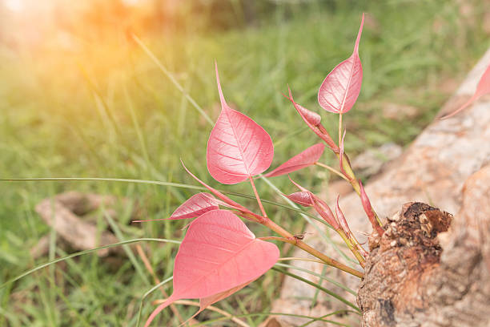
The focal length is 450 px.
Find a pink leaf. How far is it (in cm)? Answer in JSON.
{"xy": [237, 146], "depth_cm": 27.4}
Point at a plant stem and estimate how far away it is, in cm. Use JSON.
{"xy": [311, 249], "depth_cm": 27.4}
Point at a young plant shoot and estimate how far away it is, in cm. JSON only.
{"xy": [242, 161], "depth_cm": 27.6}
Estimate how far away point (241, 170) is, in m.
0.277
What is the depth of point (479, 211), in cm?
22.7
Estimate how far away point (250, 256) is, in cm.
23.6
